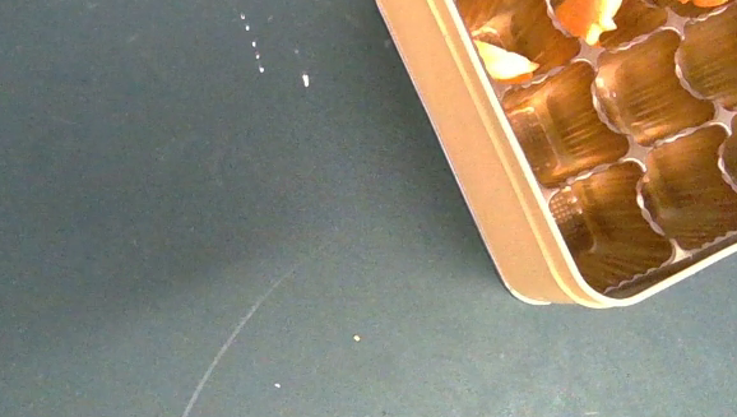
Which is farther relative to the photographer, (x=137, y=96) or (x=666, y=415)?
(x=666, y=415)

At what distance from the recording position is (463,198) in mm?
256

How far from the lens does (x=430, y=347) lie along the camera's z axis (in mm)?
244

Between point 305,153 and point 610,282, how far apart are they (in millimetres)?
134

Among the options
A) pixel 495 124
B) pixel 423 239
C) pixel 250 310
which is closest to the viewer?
pixel 495 124

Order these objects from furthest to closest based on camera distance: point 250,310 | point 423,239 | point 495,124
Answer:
point 423,239
point 250,310
point 495,124

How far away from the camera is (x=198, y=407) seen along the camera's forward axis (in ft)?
0.725

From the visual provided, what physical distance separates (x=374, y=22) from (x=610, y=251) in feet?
0.485

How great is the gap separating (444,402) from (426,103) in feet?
0.430

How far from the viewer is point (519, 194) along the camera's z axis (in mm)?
208

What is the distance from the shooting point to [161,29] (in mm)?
239

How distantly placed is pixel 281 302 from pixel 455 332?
7.7 centimetres

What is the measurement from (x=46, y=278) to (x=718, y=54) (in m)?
0.305

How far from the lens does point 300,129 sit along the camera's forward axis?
0.246m

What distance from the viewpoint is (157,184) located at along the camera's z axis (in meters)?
0.229

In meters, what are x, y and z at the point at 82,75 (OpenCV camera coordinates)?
(-0.124, -0.057, 0.229)

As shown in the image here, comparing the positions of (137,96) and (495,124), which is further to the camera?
(137,96)

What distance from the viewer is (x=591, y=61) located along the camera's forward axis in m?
0.216

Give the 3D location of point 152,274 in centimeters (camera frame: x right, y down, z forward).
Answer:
(-8.9, 2.7, 22.4)

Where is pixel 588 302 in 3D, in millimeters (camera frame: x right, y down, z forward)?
(78, 33, 204)

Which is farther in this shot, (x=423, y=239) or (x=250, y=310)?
(x=423, y=239)

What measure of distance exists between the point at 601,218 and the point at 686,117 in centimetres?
5.4

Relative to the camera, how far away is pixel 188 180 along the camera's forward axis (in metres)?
0.232
